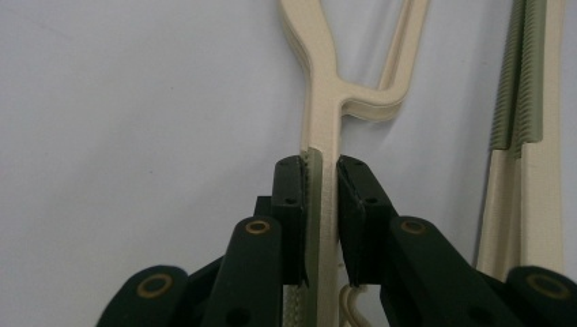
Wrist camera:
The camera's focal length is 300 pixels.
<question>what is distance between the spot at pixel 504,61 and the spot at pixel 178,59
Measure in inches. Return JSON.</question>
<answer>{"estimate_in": 5.8}</answer>
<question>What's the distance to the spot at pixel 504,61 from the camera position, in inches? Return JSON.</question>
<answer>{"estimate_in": 5.2}</answer>
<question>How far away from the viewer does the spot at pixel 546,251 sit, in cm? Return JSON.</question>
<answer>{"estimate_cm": 8.5}</answer>
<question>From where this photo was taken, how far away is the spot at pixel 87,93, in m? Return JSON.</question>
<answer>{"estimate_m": 0.131}</answer>
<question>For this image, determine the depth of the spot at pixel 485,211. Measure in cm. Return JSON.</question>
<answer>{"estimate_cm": 10.9}</answer>
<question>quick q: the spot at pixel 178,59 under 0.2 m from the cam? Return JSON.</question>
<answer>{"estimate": true}</answer>
